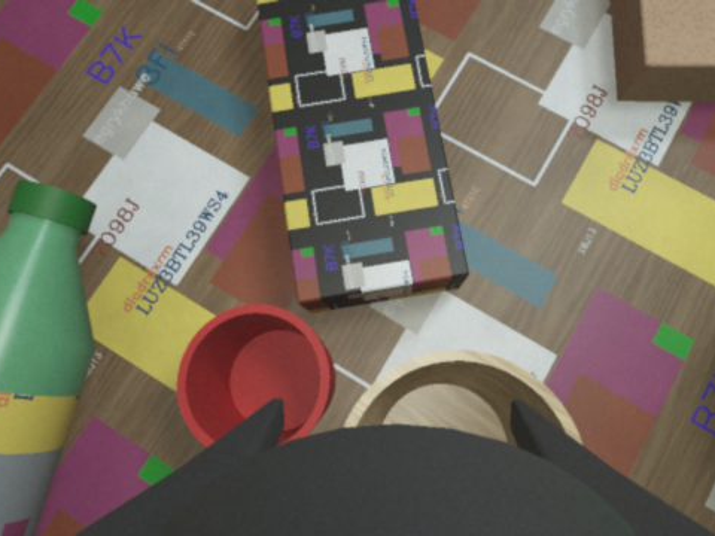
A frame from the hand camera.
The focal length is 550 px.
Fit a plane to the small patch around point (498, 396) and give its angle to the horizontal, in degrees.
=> 80°
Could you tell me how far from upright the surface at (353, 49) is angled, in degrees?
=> 90°
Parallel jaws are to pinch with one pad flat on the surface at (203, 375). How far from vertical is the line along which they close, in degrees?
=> 87°
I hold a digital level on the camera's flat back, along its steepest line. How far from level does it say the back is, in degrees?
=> 12°
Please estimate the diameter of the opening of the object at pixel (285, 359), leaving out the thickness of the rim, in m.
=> 0.049 m
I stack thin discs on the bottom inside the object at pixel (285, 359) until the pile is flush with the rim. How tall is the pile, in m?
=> 0.045 m
